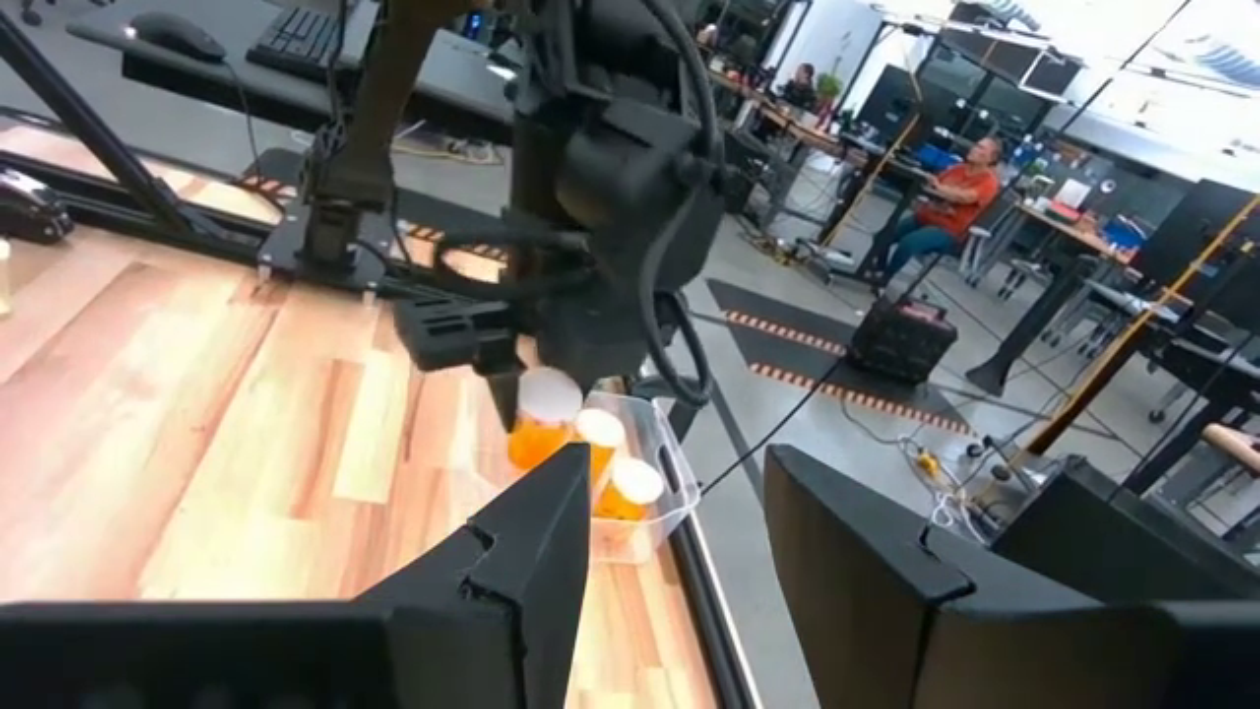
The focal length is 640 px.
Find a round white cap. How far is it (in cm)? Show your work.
Position in the image: (548, 394)
Edges: (518, 394), (581, 394)
Span in the image = 581 - 518 = 63 px
Physical span ~ 4.1 cm
Depth = focal length * physical span / span in the image = 640 * 4.1 / 63 = 41.7 cm
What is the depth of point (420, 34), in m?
0.522
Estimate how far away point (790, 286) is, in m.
4.331
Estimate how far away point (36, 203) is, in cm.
56.2
